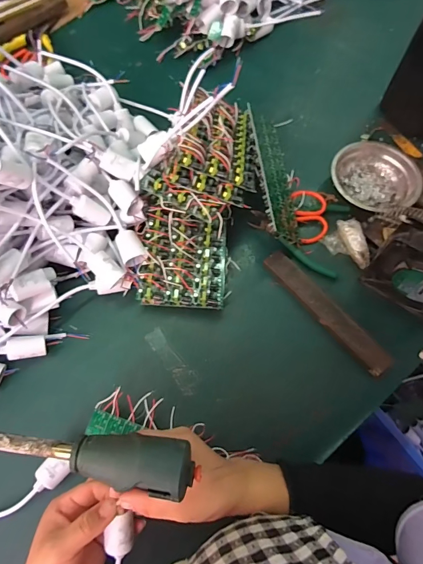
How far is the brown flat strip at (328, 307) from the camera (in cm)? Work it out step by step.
Edge pixels: (269, 255), (386, 369)
Real span ≈ 21.8 cm
Apparent span = √((386 - 269)² + (369 - 255)²) = 163 px
Focal length ≈ 360 px
Distance = focal length · real span / apparent span = 360 · 21.8 / 163 = 48.1 cm
